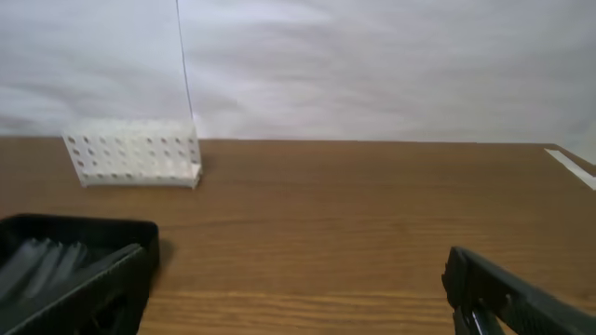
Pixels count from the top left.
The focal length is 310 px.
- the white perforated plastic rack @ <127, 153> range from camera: 0.45 m
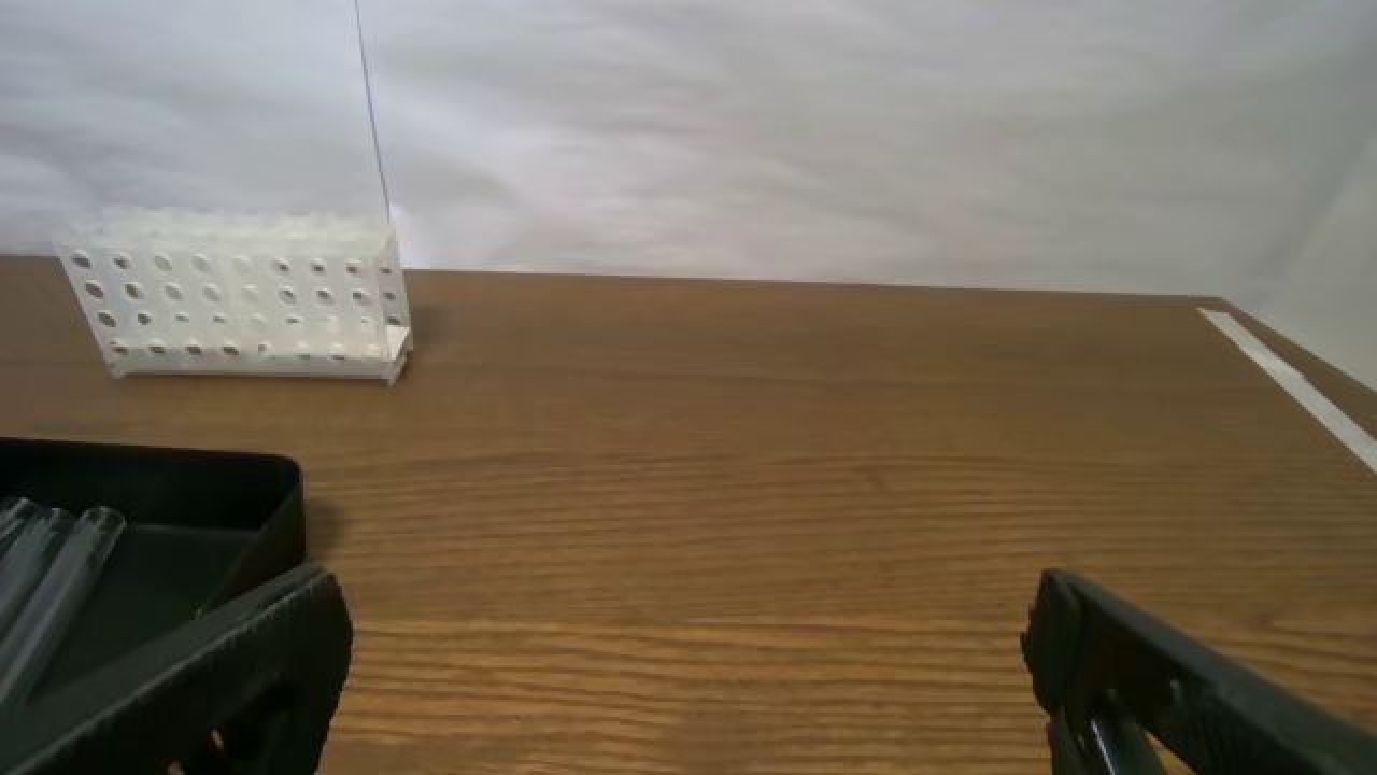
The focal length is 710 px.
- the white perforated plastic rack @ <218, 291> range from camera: 0.42 m
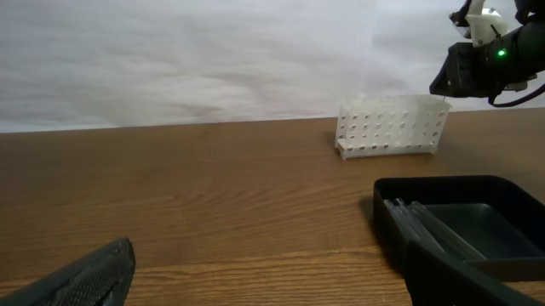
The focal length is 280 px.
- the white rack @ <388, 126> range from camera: 0.47 m
